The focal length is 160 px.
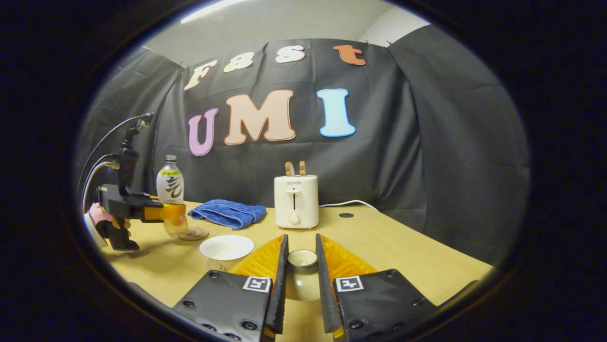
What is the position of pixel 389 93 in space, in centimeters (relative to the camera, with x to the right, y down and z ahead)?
(49.3, -52.7, 64.8)

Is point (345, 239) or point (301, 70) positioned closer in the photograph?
point (345, 239)

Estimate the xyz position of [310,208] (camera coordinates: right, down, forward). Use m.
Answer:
(0.022, 0.116, 0.447)

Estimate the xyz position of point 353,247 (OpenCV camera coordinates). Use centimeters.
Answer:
(11.9, 19.6, 30.8)

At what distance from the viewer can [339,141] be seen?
735mm

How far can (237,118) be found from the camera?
74.6 centimetres

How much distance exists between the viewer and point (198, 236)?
0.31 meters

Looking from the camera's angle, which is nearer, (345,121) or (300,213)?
(300,213)

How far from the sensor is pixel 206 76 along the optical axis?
2.504 feet

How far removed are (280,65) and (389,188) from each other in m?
1.06

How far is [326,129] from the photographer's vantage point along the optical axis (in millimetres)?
732

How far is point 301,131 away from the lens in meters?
0.75

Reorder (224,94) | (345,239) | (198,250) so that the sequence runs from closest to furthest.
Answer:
(198,250), (345,239), (224,94)

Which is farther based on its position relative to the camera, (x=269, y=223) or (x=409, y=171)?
(x=409, y=171)

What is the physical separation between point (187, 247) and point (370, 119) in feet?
3.07

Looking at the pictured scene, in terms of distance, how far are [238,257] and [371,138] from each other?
75.6 cm

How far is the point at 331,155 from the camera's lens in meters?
0.74

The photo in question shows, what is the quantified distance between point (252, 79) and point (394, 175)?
1046 millimetres

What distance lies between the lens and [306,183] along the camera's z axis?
445mm

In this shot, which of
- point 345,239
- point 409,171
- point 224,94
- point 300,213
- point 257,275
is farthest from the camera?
point 224,94

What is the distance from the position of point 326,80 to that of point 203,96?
33.68 inches

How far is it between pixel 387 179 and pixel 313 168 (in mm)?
392

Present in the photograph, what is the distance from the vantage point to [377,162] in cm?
69.8
